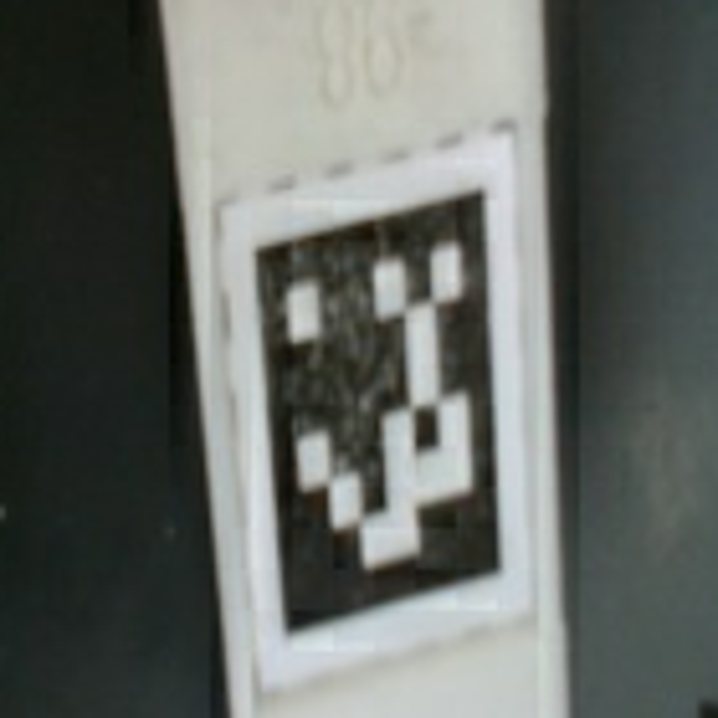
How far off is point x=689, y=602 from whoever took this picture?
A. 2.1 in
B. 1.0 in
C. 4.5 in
C
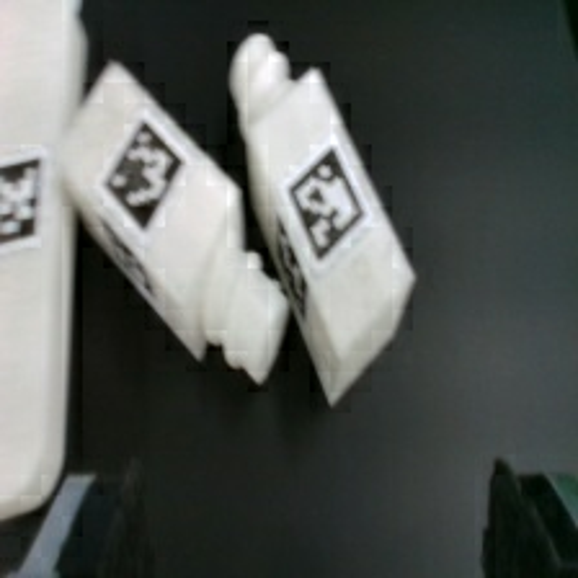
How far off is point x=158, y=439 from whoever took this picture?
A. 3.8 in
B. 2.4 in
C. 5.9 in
C
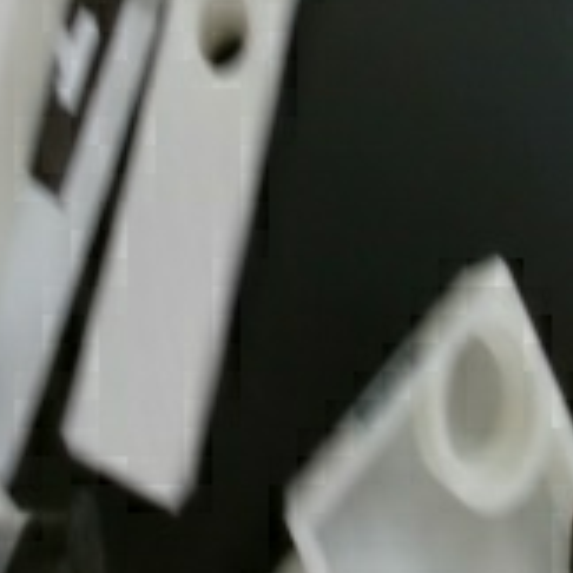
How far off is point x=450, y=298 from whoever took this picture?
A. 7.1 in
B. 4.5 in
A
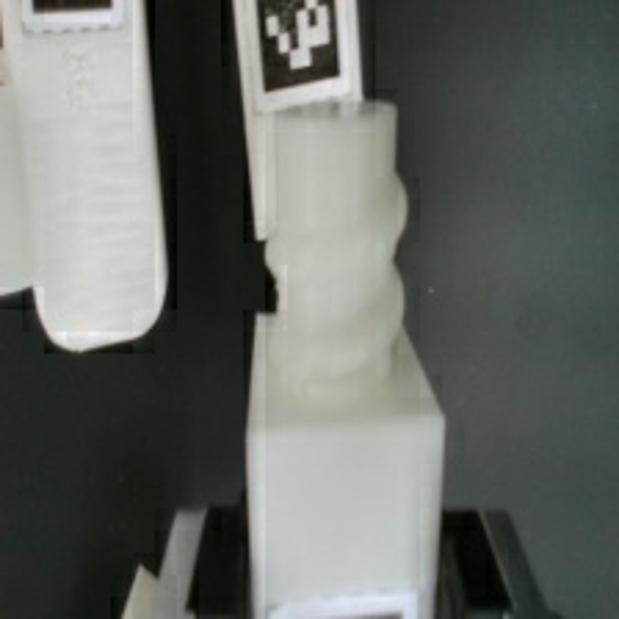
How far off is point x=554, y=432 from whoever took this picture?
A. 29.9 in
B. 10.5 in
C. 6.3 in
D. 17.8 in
C
